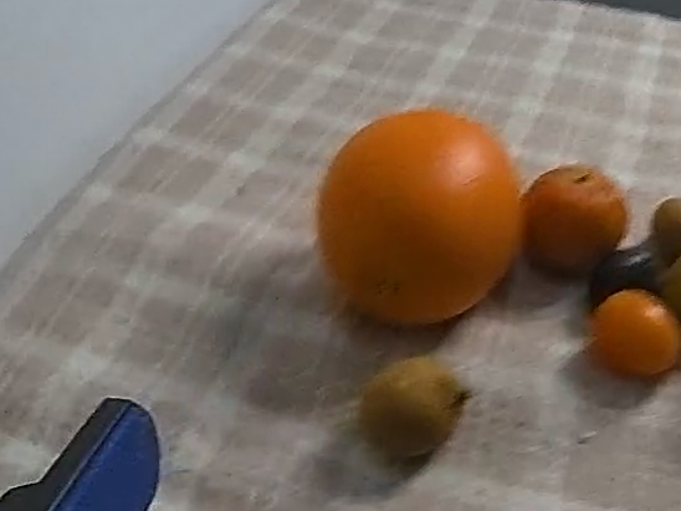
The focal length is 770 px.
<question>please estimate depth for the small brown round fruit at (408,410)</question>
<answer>19.2 centimeters, roughly.</answer>
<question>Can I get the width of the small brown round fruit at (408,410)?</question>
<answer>The small brown round fruit at (408,410): about 2.9 centimeters.</answer>
